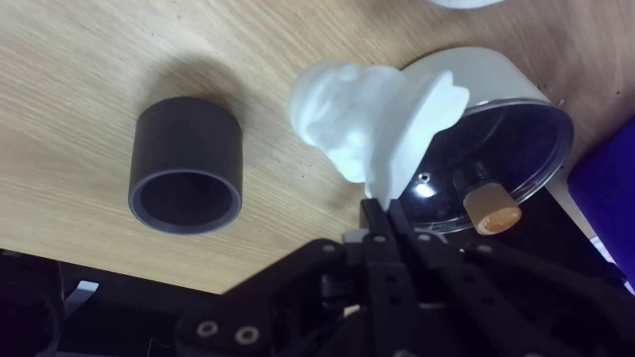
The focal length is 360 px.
Prompt: Does the grey masking tape fit in 8 inches of space side to side?
Response: yes

Prompt: Length of the grey masking tape (longest side)? Roughly is fine.
Response: approx. 5 inches

Prompt: From this vantage point, how far off is the grey masking tape? Roughly is fine.
Response: approx. 11 inches

